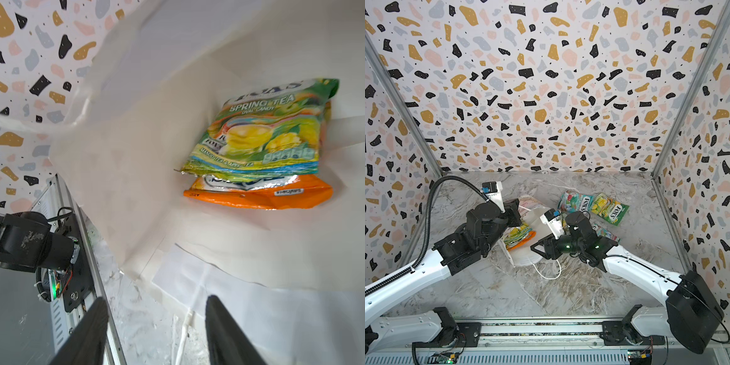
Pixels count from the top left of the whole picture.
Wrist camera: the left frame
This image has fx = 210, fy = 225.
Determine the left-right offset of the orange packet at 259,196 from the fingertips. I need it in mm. 107 right
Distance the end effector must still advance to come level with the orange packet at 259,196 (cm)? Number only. 12.4
